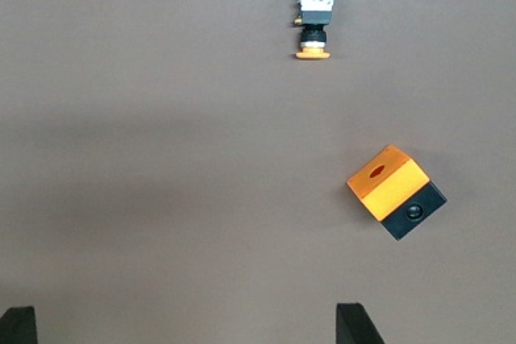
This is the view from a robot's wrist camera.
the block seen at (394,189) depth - 21.7in
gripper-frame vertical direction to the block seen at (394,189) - down
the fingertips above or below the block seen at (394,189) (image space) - below
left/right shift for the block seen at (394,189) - right by 8.0in
